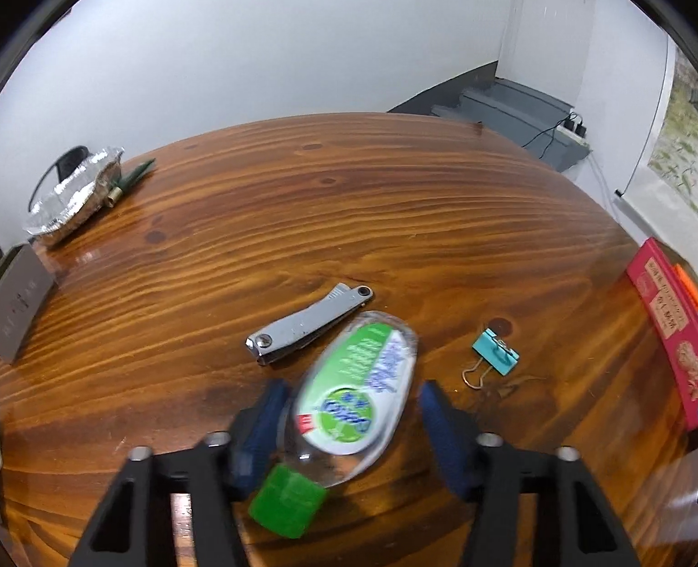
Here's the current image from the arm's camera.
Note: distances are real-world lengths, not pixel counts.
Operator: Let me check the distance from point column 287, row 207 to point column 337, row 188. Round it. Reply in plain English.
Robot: About 0.05 meters apart.
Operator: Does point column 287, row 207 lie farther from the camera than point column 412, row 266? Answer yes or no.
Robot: Yes.
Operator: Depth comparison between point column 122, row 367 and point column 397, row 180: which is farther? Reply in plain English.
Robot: That's point column 397, row 180.
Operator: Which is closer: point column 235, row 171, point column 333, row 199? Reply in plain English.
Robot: Pretty sure it's point column 333, row 199.
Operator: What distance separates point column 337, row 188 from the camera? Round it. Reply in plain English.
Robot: Maybe 0.26 meters.
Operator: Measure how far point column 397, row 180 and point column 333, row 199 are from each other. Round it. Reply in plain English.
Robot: Somewhere around 0.08 meters.
